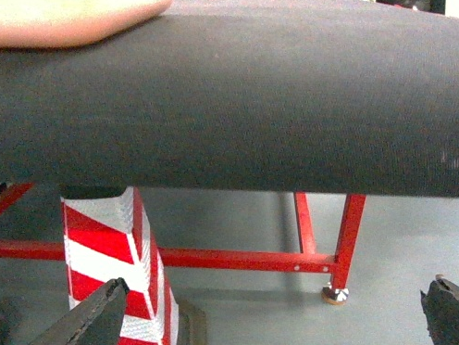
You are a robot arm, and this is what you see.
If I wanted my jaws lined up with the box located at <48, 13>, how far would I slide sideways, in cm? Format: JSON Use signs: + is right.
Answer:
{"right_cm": -12}
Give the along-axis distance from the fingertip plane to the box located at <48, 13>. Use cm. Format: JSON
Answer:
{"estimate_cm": 17}
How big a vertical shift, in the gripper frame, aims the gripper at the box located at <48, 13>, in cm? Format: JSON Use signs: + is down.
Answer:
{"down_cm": -6}
